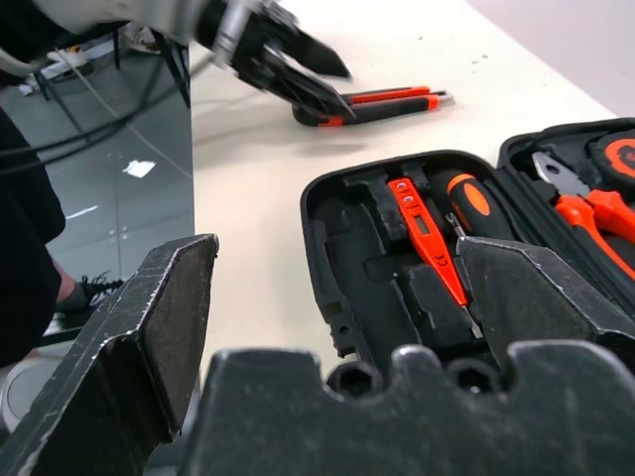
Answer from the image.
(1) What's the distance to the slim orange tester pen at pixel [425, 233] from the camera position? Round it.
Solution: about 25 centimetres
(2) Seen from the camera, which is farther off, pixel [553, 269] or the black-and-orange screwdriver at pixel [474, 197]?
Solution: the black-and-orange screwdriver at pixel [474, 197]
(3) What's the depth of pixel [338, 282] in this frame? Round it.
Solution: about 24 centimetres
